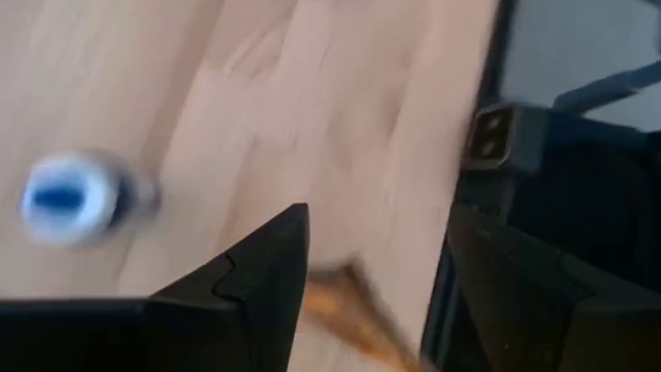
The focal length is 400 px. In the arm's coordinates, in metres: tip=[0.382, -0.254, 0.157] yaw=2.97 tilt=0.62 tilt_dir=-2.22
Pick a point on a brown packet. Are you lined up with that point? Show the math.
Brown packet: pixel (345, 304)
Where the gripper would land if lowered vertically: (286, 230)
Error right in the image: about 0.041 m
Error up in the image: about -0.048 m
Image right, in the arm's axes = (cos(yaw), sin(yaw)) = (cos(2.97), sin(2.97)) = (-0.985, 0.171)
Image up, in the arm's axes = (-sin(yaw), cos(yaw)) = (-0.171, -0.985)
Move = error right * image right + error up * image up = 0.041 * (-0.985, 0.171) + (-0.048) * (-0.171, -0.985) = (-0.032, 0.054) m
Target = tip + move = (0.382, -0.254) + (-0.032, 0.054) = (0.350, -0.200) m
Distance to move = sqrt((-0.032)^2 + 0.054^2) = 0.063 m
Lined up (within 0.02 m)? 0.063 >= 0.02, so no
